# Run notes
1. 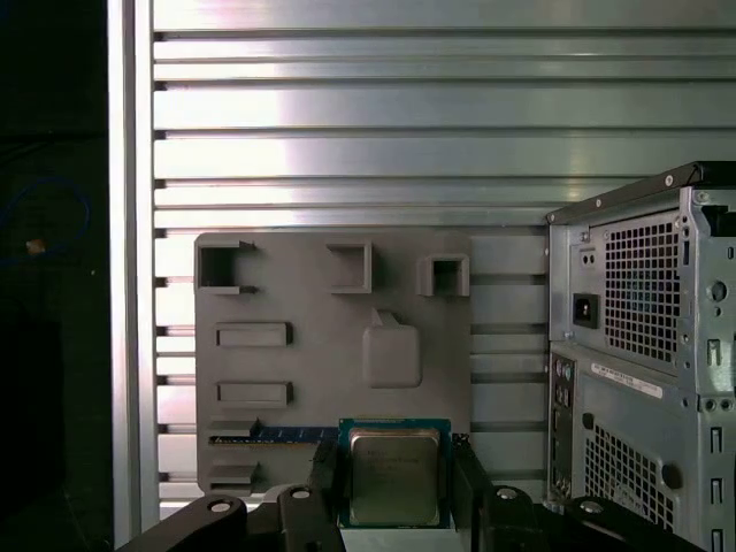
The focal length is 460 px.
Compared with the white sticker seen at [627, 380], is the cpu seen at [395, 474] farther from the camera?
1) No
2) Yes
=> 1) No
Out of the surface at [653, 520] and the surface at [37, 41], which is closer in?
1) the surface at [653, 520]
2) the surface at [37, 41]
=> 1) the surface at [653, 520]
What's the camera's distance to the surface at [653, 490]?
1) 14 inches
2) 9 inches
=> 2) 9 inches
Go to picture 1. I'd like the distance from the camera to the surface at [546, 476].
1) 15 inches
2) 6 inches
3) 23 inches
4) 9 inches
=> 1) 15 inches
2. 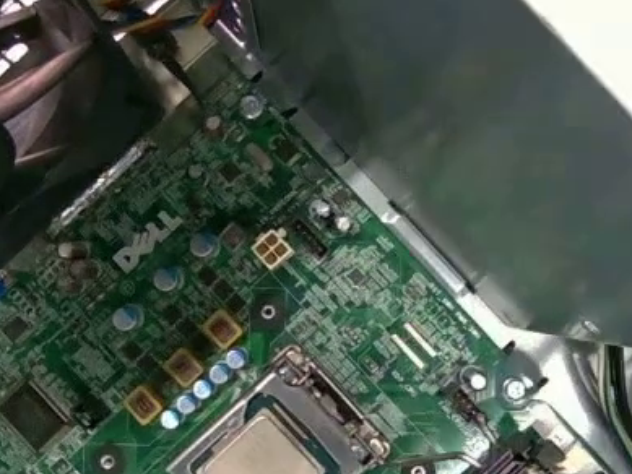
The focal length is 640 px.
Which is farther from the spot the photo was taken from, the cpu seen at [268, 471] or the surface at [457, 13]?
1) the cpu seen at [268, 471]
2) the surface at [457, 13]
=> 1) the cpu seen at [268, 471]
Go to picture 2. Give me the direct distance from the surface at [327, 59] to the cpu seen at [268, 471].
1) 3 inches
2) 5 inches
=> 2) 5 inches
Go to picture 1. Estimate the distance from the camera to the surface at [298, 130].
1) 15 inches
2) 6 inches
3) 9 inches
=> 1) 15 inches
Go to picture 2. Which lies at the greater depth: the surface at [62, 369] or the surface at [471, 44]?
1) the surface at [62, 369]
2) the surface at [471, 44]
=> 1) the surface at [62, 369]
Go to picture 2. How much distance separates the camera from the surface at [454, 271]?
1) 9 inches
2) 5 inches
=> 1) 9 inches
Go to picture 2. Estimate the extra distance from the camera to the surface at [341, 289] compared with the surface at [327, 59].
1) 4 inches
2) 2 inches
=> 2) 2 inches
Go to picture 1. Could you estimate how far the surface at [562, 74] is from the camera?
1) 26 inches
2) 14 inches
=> 2) 14 inches
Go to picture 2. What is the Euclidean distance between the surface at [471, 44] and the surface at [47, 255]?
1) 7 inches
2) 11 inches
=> 1) 7 inches
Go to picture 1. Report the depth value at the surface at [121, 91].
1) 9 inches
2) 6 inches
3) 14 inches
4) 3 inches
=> 3) 14 inches
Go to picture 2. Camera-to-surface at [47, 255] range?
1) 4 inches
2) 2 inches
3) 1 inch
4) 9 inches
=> 4) 9 inches
